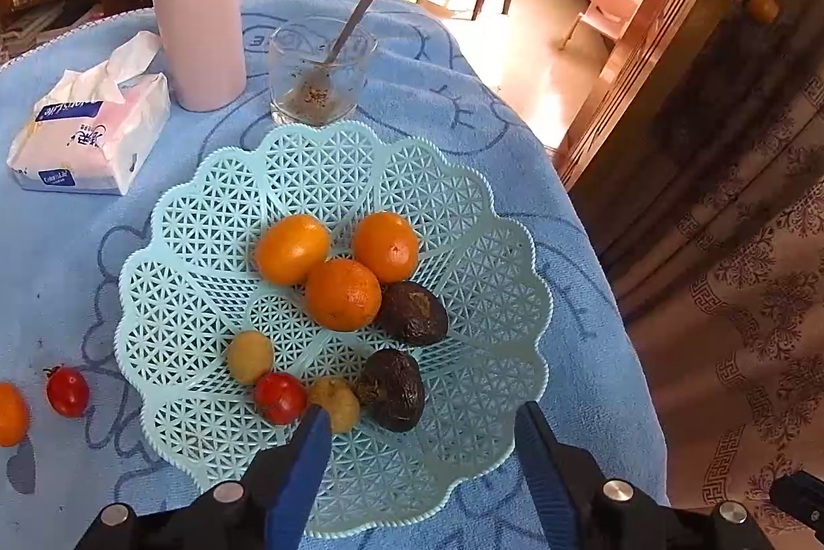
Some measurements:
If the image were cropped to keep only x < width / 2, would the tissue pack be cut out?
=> No.
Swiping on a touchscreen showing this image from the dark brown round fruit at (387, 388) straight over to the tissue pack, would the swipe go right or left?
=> Left.
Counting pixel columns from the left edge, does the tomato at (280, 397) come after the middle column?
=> No.
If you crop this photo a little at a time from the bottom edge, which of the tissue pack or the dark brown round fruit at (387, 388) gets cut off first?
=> The dark brown round fruit.
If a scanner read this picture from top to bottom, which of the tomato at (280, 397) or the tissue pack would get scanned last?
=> The tomato.
